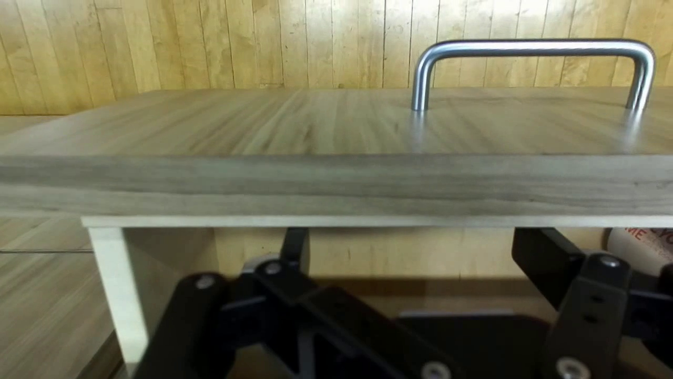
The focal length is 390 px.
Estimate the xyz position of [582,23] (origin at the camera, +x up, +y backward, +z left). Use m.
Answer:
(0.347, -0.805, -0.508)

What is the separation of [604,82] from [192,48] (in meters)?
0.926

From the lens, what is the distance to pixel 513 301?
25.3 centimetres

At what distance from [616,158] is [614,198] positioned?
1.3 cm

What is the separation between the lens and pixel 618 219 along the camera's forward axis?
119 mm

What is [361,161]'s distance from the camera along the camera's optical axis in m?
0.114

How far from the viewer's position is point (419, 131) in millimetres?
139

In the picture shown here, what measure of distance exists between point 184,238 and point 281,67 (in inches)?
30.27

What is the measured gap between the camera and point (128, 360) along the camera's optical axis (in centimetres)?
16.7

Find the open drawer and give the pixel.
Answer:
[315, 126]

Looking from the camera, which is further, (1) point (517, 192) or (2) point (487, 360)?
(1) point (517, 192)

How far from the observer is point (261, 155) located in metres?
0.116

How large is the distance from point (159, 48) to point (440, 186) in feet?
3.152

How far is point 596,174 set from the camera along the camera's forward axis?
0.370ft

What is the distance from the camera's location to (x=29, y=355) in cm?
20.3

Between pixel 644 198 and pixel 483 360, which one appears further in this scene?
pixel 644 198

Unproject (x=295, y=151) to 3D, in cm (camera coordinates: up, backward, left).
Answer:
(1.2, -11.9, 1.3)

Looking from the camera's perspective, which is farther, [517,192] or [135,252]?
[135,252]
